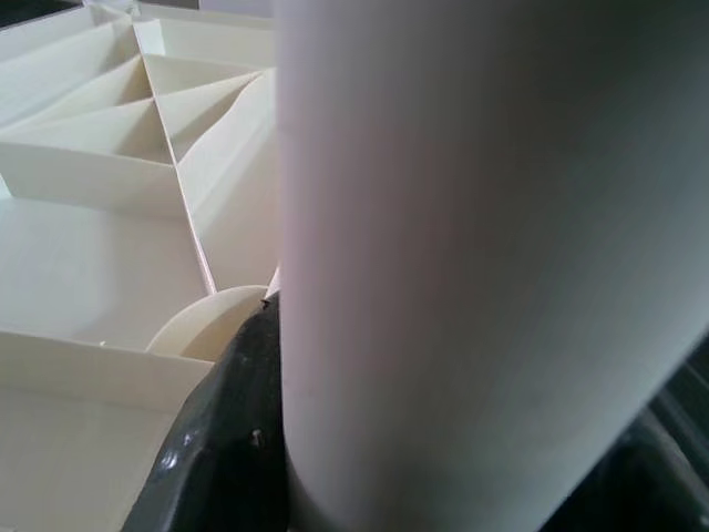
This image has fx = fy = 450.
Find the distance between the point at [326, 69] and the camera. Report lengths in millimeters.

43

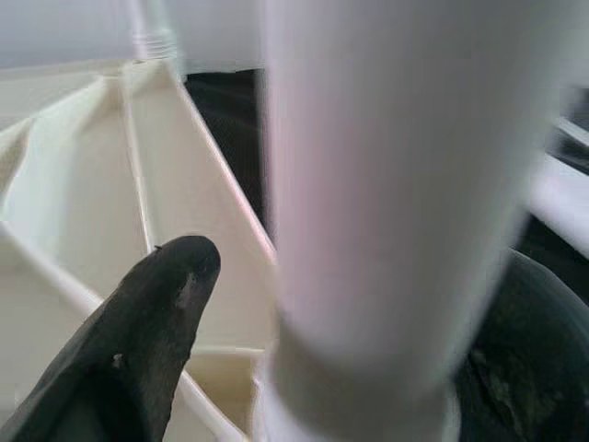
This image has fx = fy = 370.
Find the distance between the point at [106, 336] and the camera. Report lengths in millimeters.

61

